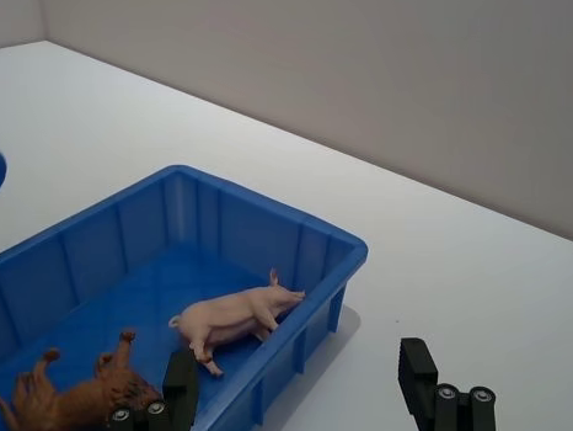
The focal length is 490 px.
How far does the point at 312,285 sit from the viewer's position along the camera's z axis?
1.196 ft

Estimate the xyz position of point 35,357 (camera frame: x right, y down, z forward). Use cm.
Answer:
(-16.3, 9.2, 30.8)

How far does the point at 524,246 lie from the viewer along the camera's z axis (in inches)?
18.27

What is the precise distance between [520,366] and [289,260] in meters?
0.184

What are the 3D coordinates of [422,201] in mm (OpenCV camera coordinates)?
(145, -15, 517)

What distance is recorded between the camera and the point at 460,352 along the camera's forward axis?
0.347 meters

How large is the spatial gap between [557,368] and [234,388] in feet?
0.824

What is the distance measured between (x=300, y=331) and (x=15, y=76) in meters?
0.647

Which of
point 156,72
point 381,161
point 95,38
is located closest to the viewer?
point 381,161

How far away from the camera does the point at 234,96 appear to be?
0.676 metres

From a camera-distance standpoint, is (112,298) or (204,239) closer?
(112,298)

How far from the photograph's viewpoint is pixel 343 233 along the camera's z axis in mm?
335

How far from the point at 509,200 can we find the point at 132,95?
1.677ft

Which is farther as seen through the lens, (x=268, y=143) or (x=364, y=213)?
(x=268, y=143)

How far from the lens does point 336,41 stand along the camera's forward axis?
1.814 feet

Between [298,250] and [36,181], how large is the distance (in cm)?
30.5

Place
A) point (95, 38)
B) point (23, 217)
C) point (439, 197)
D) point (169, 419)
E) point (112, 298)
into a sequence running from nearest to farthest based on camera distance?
point (169, 419) → point (112, 298) → point (23, 217) → point (439, 197) → point (95, 38)

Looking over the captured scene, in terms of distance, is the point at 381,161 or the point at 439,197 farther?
the point at 381,161

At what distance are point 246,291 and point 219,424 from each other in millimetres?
140

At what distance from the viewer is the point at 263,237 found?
0.370 metres

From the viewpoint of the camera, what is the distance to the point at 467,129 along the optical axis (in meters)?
0.509

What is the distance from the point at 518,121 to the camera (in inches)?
18.81

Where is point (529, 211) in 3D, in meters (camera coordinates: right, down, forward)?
(0.255, -0.004, 0.508)
